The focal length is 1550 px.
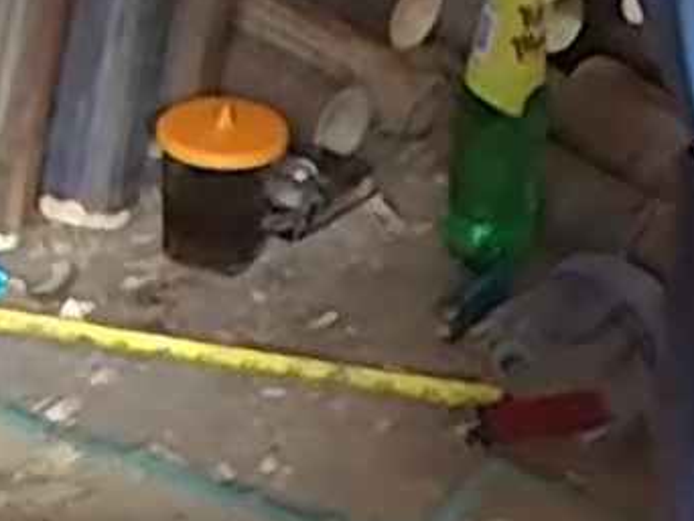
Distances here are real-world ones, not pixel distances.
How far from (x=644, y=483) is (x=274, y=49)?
421 millimetres

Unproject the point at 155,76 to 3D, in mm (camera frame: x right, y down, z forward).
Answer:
(-119, -115, 958)

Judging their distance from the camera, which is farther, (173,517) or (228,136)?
(228,136)

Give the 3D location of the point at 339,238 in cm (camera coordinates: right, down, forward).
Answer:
(-0.5, -1.4, 98.7)

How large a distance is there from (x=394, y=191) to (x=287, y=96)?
9.6 centimetres

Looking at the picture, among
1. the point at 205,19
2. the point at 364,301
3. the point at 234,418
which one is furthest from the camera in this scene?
the point at 205,19

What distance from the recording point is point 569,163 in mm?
970

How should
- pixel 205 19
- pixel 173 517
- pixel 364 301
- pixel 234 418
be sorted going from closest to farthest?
pixel 173 517
pixel 234 418
pixel 364 301
pixel 205 19

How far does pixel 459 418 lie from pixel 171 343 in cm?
16.4

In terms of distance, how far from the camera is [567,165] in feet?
3.18

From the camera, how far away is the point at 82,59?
3.000 ft

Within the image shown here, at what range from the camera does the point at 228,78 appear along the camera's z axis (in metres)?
1.06

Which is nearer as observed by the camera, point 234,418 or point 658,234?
point 234,418

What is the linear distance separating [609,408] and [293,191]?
0.758 feet

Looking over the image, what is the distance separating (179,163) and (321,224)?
0.401 ft

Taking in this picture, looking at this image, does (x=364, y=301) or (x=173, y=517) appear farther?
(x=364, y=301)

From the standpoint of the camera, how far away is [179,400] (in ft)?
2.70

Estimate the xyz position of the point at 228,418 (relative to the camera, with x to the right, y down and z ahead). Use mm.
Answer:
(-62, 83, 818)

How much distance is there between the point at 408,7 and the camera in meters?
1.10

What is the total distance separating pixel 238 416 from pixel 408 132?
0.32m

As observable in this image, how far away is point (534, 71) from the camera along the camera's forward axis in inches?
35.61

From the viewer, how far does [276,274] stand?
947 mm

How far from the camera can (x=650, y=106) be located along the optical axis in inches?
41.98
